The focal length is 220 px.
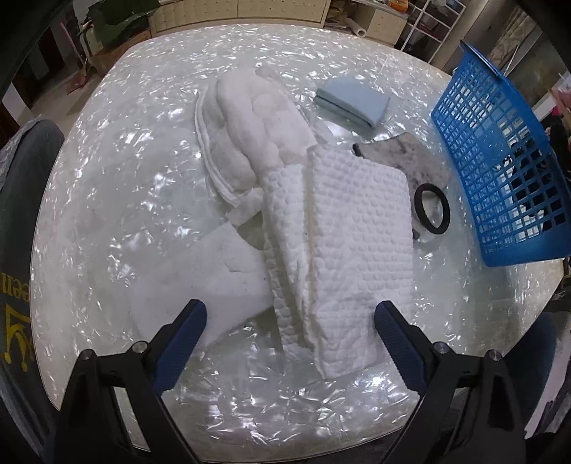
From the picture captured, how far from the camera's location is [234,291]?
110 mm

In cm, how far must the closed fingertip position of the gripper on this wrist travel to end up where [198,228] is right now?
7.3

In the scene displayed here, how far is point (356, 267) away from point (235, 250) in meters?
0.064

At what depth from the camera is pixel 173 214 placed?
0.450 ft

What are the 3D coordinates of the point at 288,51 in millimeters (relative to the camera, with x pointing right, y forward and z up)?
(0, 215, 254)

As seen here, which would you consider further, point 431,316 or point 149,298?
point 431,316

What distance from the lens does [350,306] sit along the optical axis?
0.100 m

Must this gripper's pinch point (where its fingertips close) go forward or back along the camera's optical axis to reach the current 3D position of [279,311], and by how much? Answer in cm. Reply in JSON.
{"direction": "back", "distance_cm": 2.3}

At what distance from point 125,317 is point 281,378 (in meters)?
0.114

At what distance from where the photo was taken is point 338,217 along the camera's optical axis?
0.106 metres

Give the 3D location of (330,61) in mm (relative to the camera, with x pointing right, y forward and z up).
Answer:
(56, 219, 239)

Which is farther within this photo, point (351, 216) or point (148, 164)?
point (148, 164)

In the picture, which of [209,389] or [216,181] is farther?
[216,181]

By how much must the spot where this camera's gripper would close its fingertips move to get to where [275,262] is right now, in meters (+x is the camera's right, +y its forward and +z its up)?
(-0.006, -0.021, 0.023)

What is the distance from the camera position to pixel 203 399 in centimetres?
10.7

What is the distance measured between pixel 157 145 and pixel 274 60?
17.7cm

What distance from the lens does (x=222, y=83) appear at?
14.5 cm

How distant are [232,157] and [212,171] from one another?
0.066 feet

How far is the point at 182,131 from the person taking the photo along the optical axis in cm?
15.7

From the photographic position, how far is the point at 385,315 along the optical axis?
0.305 ft

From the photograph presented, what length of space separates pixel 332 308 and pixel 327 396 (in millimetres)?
77

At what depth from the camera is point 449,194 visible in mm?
180

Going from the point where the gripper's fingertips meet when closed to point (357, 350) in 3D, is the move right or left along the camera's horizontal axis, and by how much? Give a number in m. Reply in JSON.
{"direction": "right", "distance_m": 0.036}

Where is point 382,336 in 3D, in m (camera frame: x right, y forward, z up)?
(0.046, 0.094, -0.048)

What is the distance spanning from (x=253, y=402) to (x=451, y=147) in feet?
1.038
